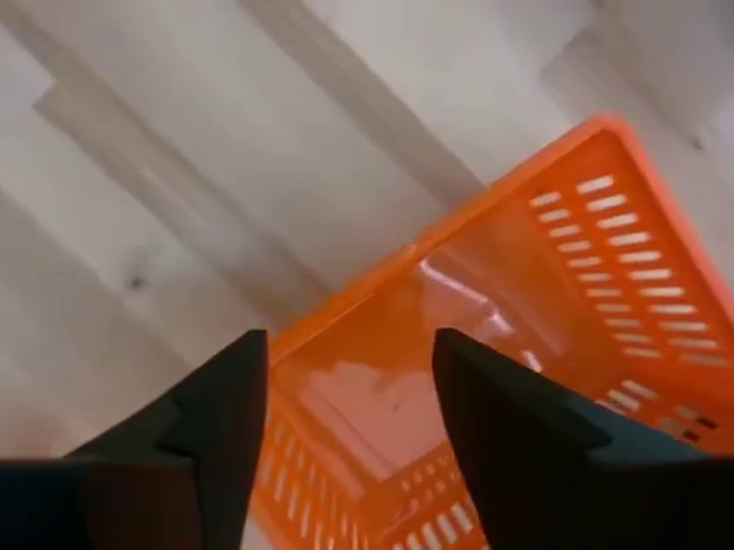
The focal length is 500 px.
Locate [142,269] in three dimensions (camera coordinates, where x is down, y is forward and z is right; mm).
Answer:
(-2, 187, -88)

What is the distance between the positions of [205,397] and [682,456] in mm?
59

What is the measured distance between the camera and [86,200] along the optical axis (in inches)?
7.14

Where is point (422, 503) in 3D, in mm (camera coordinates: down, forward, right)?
(97, 213, 23)

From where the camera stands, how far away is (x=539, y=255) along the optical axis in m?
0.210

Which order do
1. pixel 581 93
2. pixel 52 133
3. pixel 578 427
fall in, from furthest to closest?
pixel 581 93 → pixel 52 133 → pixel 578 427

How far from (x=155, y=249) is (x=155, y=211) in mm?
15

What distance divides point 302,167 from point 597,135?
10.3cm

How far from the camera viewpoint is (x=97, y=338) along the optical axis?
18.6 centimetres

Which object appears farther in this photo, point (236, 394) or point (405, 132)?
point (405, 132)

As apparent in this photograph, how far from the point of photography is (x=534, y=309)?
0.213 meters

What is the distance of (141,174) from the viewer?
0.606ft

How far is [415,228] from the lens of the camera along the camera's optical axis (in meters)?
0.207

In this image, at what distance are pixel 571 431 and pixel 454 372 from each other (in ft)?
0.102

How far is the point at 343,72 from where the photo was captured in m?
0.196

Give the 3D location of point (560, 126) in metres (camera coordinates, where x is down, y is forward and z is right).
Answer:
(-0.062, 0.216, 0.080)

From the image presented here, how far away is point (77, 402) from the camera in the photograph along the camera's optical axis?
18.7 centimetres

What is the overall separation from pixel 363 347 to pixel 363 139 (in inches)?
3.29

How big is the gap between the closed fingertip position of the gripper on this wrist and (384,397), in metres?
0.103

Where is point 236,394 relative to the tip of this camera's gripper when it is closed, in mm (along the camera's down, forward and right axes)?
(0, -36, -19)

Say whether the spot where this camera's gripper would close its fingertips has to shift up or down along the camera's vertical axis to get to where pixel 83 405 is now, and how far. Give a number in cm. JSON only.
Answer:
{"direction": "down", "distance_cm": 3.4}

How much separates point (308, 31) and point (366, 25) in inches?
0.92

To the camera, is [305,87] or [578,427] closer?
[578,427]

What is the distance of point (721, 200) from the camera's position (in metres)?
0.232

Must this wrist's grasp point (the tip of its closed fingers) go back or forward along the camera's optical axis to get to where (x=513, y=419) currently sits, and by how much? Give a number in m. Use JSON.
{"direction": "back", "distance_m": 0.033}

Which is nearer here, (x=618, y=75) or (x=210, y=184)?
(x=210, y=184)

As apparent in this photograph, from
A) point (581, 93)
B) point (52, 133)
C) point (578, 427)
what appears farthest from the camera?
point (581, 93)
